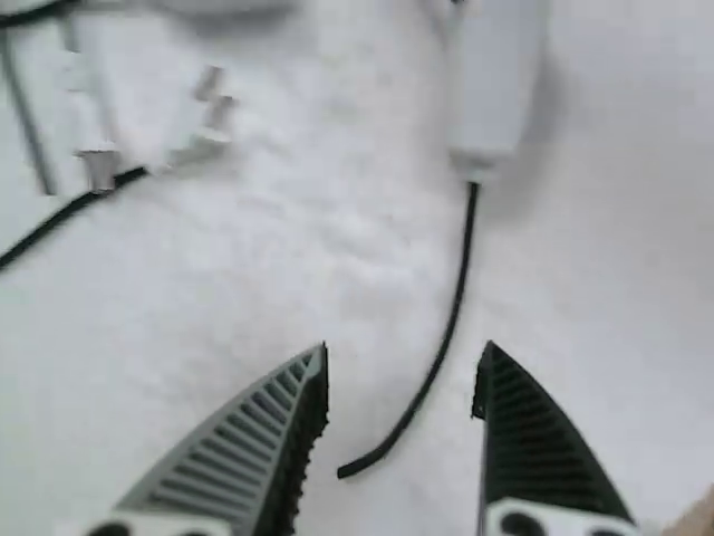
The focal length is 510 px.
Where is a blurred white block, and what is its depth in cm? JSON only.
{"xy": [497, 78], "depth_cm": 14.5}
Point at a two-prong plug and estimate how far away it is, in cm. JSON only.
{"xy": [215, 108], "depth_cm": 16.7}
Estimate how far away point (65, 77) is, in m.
0.183
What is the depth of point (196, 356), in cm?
20.3
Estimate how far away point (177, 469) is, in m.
0.090
